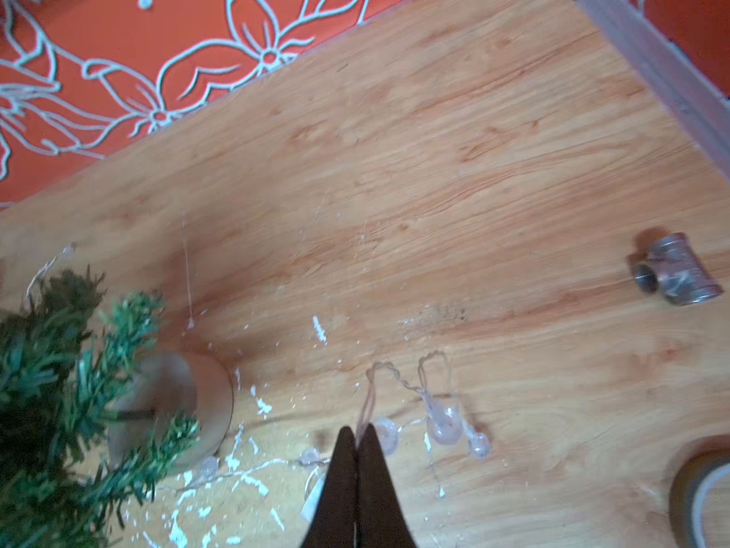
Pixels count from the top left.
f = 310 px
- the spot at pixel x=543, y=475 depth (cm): 23.2
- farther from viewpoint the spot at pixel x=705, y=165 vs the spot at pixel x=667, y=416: spot at pixel x=705, y=165
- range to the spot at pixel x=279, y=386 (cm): 31.5
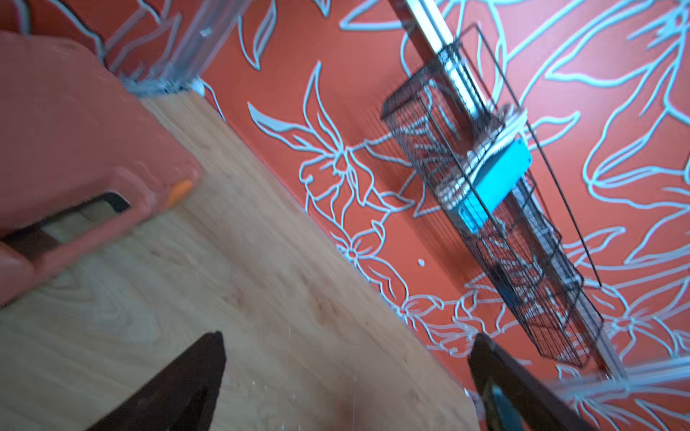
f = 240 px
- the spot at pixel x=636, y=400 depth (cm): 62.4
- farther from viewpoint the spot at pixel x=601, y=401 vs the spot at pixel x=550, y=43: spot at pixel x=601, y=401
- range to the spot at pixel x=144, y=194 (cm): 25.1
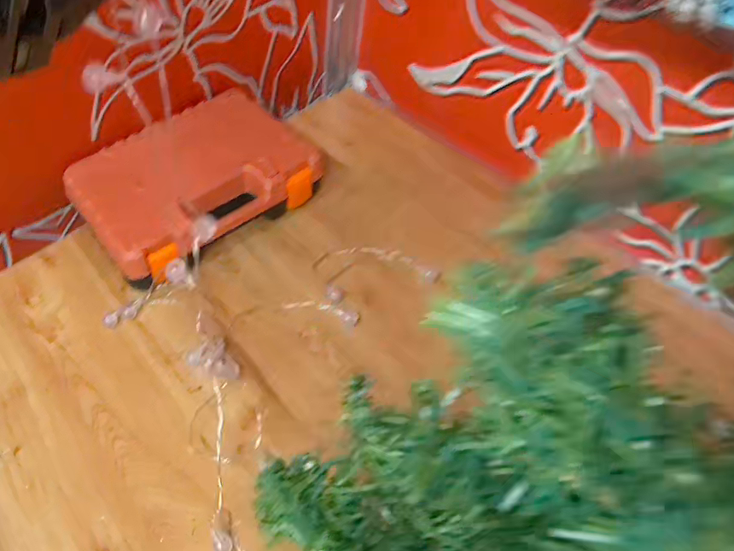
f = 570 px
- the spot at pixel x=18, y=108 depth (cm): 55.8
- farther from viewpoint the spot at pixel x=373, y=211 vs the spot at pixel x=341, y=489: spot at pixel x=373, y=211
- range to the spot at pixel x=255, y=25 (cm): 75.6
